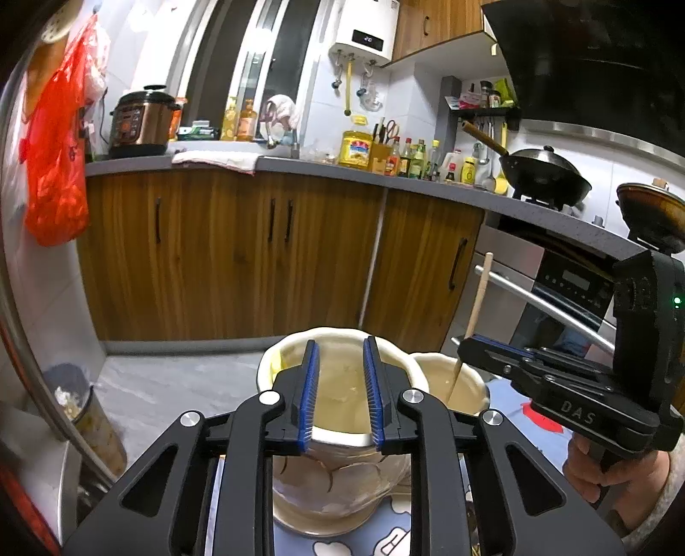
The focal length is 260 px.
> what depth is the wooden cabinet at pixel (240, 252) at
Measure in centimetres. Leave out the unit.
87.1
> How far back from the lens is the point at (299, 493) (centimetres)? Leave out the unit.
10.2
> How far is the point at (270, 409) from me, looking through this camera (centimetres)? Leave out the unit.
7.2
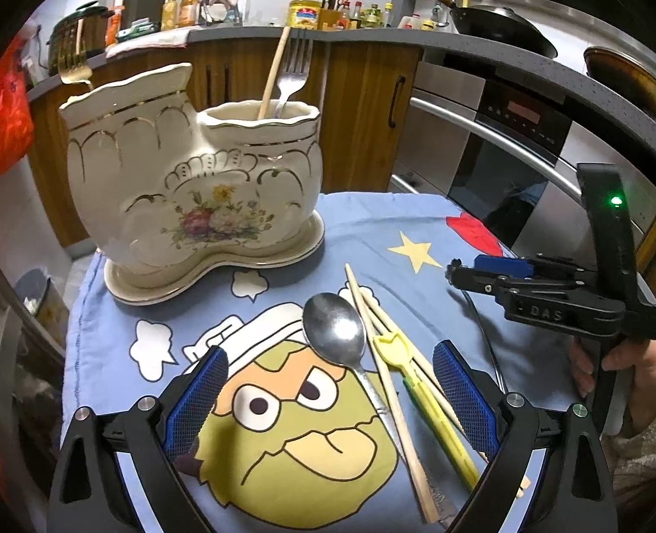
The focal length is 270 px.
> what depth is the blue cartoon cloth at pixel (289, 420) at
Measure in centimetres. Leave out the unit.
12.8
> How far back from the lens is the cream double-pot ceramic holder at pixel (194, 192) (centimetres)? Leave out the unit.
12.9
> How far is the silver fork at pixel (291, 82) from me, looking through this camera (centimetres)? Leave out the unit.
16.9
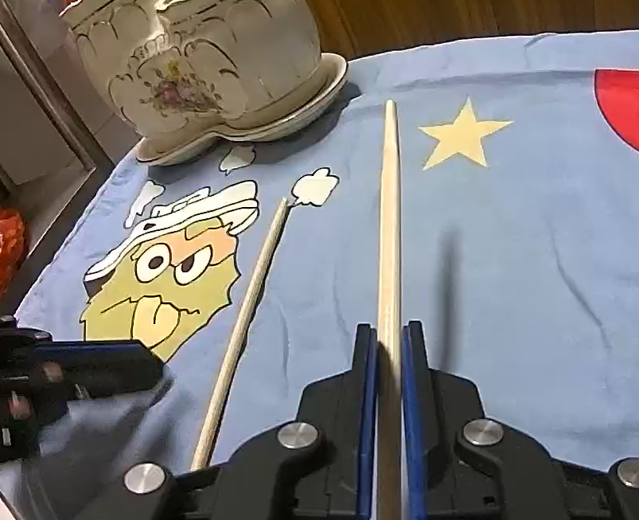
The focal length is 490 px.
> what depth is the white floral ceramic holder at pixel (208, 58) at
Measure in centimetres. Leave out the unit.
26.3
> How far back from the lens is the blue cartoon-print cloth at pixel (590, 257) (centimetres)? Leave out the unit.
15.6
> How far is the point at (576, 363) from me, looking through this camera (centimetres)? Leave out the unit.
13.4
